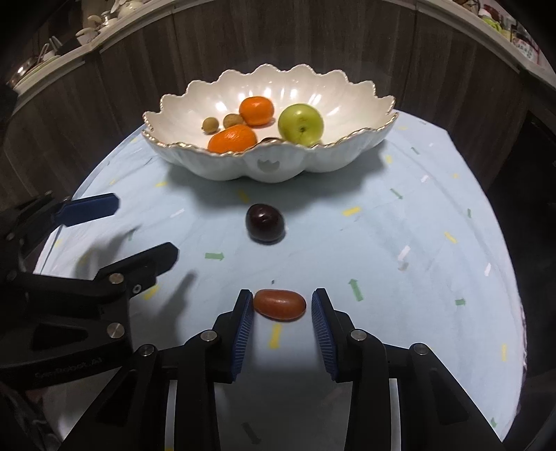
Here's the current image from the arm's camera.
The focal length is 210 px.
Operator: I'd like to know how much farther the spot at (216, 197) is than the red oblong fruit at (279, 304) from where the camera is.
Options: 71mm | 47mm | 31mm | 108mm
Robot: 71mm
Operator: Could you estimate how far the spot at (199, 217) is from the camera?
Options: 173mm | 307mm
Robot: 173mm
Operator: What is the depth value of the spot at (415, 372)?
Options: 49mm | 101mm
Robot: 49mm
Operator: How far is the spot at (204, 254) from the red oblong fruit at (279, 304)?
Options: 44mm | 16mm | 72mm | 27mm
Robot: 72mm
Operator: If I drew a straight line from the spot at (111, 200) to the spot at (415, 372), how long would it be?
Options: 435mm | 1887mm | 209mm | 906mm
Robot: 209mm
